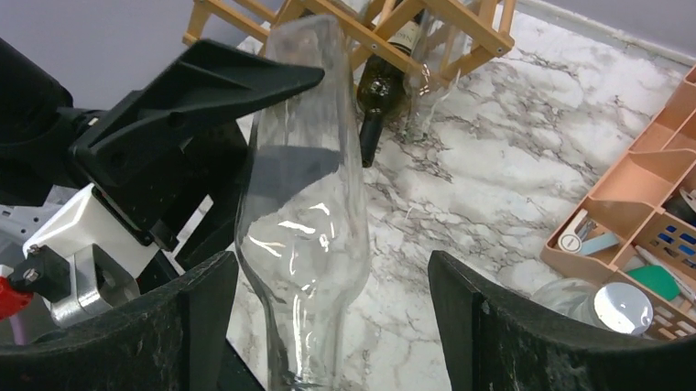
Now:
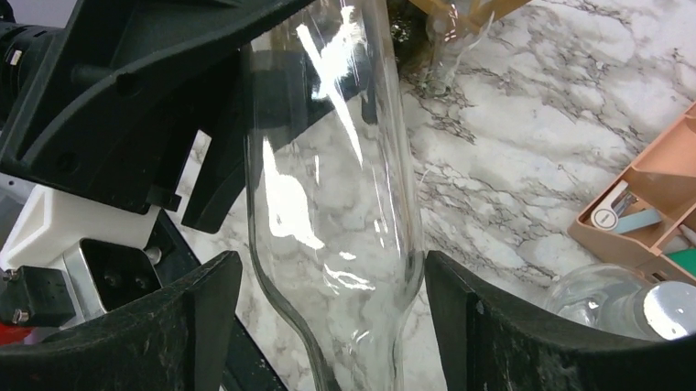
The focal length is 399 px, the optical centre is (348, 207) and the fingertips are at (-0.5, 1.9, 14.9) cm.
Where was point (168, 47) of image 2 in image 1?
[207, 102]
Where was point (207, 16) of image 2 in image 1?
[234, 91]
